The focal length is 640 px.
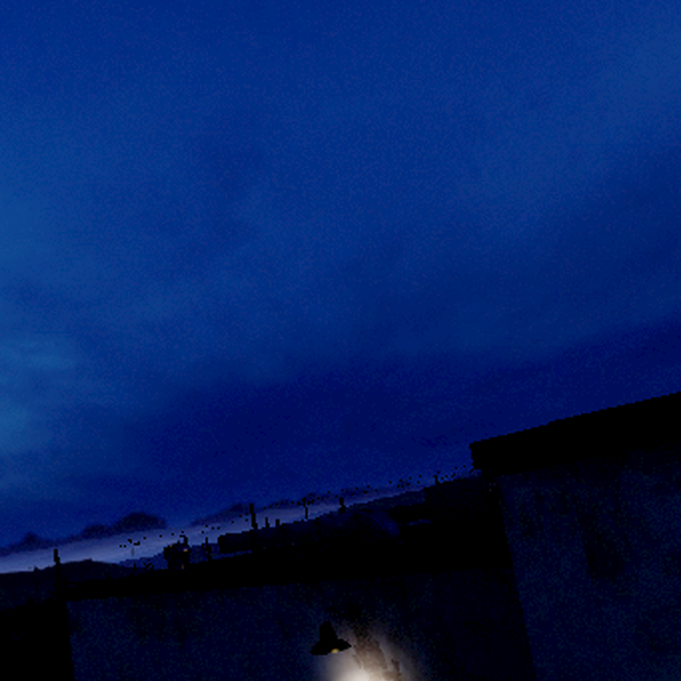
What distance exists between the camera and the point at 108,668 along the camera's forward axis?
10792 millimetres

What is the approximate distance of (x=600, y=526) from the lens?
395 cm

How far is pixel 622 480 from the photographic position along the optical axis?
391cm

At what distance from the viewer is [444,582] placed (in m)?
6.41

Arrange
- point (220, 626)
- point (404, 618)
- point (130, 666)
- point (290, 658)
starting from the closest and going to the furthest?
point (404, 618)
point (290, 658)
point (220, 626)
point (130, 666)

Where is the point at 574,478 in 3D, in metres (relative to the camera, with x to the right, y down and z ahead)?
(1.45, 0.90, 4.09)

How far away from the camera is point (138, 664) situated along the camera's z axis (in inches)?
399

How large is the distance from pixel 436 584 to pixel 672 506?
3299 mm

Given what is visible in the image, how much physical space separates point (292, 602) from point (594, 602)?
480cm

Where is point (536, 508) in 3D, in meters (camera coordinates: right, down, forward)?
(1.27, 1.14, 4.23)

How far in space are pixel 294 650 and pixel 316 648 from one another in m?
1.35

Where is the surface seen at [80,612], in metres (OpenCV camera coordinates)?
(-5.20, 5.44, 11.65)

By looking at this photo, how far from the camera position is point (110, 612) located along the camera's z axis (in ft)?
35.6

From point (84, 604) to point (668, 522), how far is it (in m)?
11.2

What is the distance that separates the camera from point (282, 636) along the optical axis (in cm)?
787

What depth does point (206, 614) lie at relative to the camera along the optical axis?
353 inches

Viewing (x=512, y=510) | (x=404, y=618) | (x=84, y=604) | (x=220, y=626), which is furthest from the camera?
(x=84, y=604)

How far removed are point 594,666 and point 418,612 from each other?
2952 millimetres

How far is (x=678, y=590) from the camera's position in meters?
3.63

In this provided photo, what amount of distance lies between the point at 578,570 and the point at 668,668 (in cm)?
70

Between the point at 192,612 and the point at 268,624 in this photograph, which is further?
the point at 192,612

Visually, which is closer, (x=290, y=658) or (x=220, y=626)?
(x=290, y=658)

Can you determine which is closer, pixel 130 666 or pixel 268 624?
pixel 268 624
